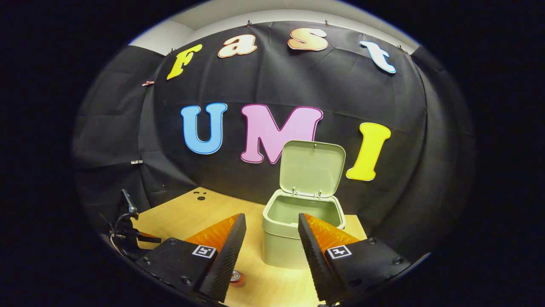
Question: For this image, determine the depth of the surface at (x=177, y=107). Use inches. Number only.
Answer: 23.6

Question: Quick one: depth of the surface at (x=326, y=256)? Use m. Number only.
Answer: 0.062

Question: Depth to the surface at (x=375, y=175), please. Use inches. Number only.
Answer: 20.2

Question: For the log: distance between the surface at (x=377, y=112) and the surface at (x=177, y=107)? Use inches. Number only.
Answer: 40.4

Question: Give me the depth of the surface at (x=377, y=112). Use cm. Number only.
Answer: 42.5

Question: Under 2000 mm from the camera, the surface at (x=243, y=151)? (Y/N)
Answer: Y

